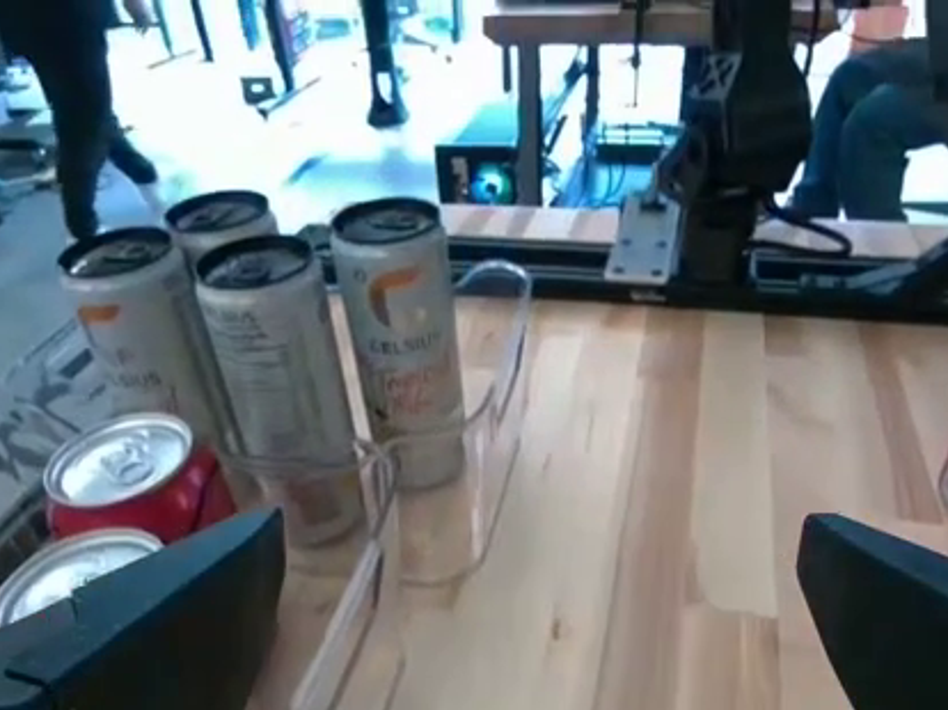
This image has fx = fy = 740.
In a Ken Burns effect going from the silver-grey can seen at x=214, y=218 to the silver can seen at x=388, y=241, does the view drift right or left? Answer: right
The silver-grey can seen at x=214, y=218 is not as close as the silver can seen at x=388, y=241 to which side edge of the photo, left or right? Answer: right
